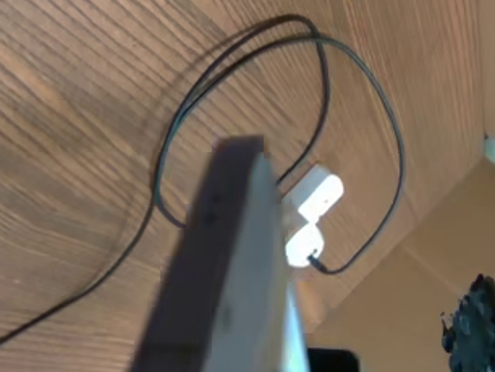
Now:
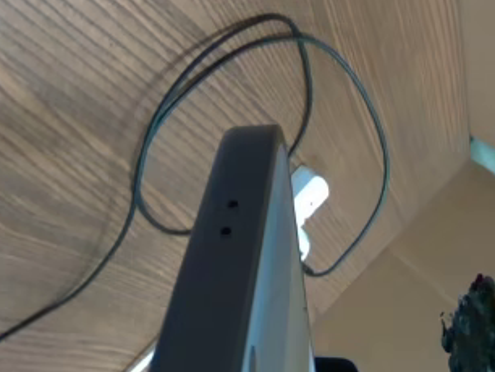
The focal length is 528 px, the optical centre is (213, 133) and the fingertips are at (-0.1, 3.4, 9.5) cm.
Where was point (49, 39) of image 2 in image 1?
[75, 41]
